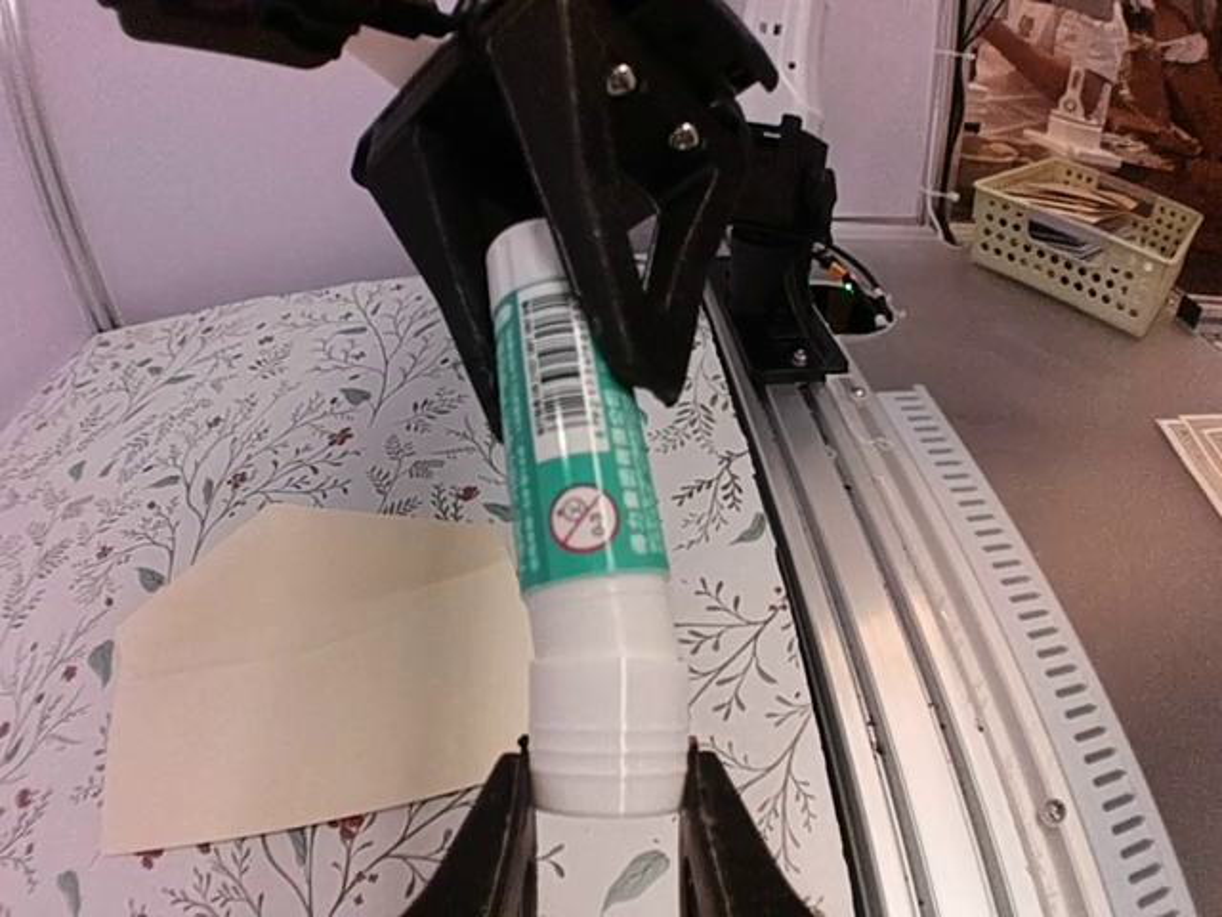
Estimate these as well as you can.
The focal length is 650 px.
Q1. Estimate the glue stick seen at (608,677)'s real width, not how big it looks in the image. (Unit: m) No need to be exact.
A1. Approx. 0.02 m

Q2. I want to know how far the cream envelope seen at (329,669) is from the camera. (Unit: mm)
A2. Approx. 265 mm

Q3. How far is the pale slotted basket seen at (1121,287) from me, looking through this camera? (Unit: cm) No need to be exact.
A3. Approx. 44 cm

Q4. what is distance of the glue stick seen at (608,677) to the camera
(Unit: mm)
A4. Approx. 81 mm

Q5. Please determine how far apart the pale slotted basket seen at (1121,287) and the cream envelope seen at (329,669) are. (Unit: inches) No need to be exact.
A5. Approx. 26 in

